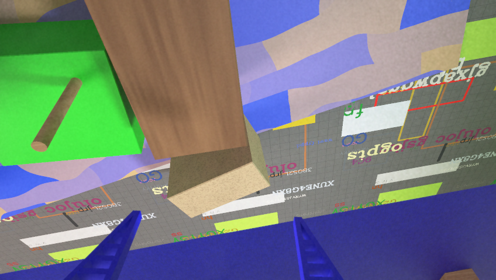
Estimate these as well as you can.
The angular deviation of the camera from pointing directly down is 43 degrees.
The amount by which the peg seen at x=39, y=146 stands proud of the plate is 6 centimetres.
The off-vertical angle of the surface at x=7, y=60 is 90 degrees.
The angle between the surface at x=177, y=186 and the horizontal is 90 degrees.
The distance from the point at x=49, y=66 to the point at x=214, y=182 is 14 centimetres.
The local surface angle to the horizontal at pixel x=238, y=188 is 0 degrees.
